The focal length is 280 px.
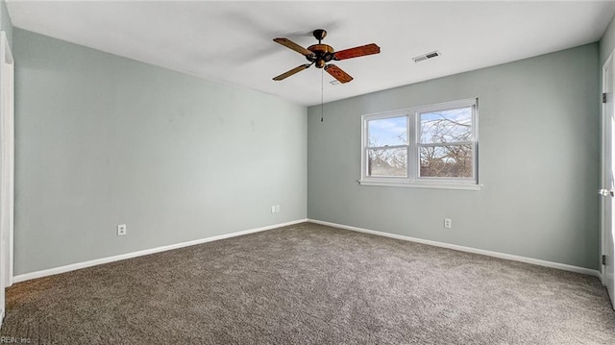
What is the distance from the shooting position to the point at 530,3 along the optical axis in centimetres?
221

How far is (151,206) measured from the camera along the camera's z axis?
3.54 m

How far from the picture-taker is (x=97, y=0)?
7.25 ft

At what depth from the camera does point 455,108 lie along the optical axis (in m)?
3.88

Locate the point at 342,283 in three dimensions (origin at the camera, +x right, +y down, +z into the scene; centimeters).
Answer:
(34, 106, 265)

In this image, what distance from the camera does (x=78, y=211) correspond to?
117 inches

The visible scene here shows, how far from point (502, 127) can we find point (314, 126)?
3.17 metres

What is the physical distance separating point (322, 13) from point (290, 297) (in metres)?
2.43

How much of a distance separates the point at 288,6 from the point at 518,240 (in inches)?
142

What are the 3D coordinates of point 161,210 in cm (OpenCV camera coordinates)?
(-192, 51, 364)

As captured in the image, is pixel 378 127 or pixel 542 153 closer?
pixel 542 153

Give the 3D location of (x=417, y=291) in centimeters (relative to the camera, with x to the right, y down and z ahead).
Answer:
(98, 106, 247)

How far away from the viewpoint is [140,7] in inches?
90.1

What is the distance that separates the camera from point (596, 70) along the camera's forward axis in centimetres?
284

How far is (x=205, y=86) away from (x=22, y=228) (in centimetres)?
260

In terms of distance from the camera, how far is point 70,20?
2510 millimetres

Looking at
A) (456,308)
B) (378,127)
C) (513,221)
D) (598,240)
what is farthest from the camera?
(378,127)

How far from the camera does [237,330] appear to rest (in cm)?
186

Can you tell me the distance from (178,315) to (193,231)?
2.06m

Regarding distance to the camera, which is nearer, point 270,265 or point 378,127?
point 270,265

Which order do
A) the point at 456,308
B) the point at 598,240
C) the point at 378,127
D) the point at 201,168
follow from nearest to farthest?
1. the point at 456,308
2. the point at 598,240
3. the point at 201,168
4. the point at 378,127

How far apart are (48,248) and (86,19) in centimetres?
226

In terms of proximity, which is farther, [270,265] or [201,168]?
[201,168]
